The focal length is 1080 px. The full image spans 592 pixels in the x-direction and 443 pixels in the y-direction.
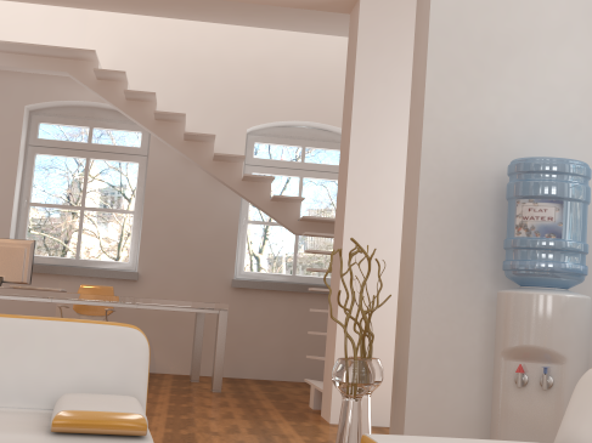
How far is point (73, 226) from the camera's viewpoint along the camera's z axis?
13260 millimetres

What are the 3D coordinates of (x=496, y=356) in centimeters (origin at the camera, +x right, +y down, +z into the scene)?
(88, 59, 475)

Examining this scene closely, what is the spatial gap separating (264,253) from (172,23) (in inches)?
132

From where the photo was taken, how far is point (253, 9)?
9640mm

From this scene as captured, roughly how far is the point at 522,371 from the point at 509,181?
85 cm

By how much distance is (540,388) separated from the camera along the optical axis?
4614mm

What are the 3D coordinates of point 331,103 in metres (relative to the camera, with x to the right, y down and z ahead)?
(0.38, -1.27, 11.55)

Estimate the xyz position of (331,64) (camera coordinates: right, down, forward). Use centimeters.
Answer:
(38, -170, 1158)

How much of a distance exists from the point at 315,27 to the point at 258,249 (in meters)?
4.06

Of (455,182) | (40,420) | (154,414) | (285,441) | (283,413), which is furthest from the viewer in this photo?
(283,413)

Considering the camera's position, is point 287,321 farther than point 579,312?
Yes

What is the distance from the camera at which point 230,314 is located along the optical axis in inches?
444

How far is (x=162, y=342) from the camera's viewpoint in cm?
1119

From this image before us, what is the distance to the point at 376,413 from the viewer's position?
740 centimetres

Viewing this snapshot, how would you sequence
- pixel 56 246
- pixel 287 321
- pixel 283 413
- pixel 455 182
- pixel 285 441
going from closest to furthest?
pixel 455 182
pixel 285 441
pixel 283 413
pixel 287 321
pixel 56 246

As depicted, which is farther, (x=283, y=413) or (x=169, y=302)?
(x=169, y=302)

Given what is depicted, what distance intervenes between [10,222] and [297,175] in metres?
3.03

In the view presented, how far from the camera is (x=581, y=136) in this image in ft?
16.9

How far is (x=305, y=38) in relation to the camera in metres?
11.6

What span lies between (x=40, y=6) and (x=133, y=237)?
8.56ft

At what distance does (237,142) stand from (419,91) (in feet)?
20.8

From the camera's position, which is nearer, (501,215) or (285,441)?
(501,215)

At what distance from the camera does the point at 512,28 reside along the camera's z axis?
514 centimetres
